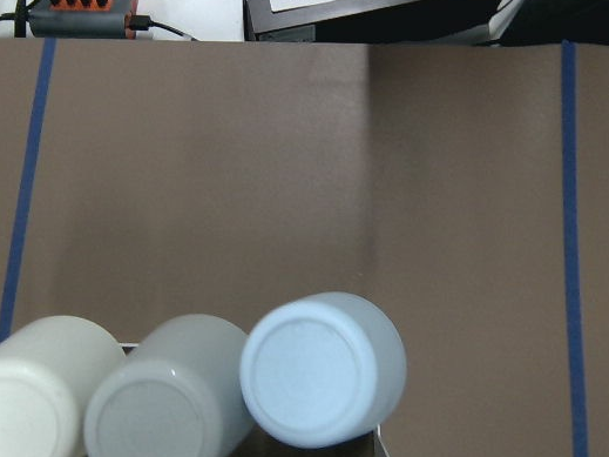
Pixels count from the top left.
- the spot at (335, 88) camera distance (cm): 40.9
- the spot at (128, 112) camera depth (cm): 41.0
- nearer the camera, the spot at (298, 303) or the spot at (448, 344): spot at (298, 303)
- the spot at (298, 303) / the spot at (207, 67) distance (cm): 25.2
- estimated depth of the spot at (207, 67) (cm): 41.4
